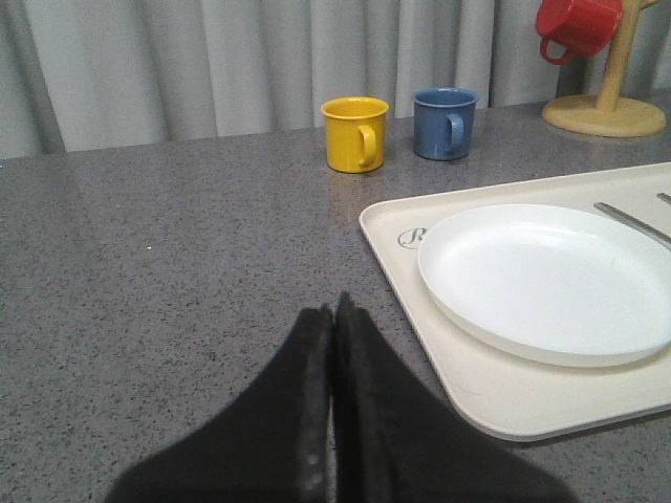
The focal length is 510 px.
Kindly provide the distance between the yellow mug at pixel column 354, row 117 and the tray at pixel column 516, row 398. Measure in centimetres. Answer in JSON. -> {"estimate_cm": 34.3}
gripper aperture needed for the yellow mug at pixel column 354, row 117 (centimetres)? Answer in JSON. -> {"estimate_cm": 6.6}
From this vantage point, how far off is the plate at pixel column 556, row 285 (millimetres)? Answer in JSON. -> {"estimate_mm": 384}
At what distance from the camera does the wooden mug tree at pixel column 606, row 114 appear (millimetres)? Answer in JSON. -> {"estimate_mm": 700}
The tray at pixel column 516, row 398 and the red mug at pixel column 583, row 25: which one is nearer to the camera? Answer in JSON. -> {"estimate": "tray"}
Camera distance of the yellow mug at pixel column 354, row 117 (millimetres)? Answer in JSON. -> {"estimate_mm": 549}
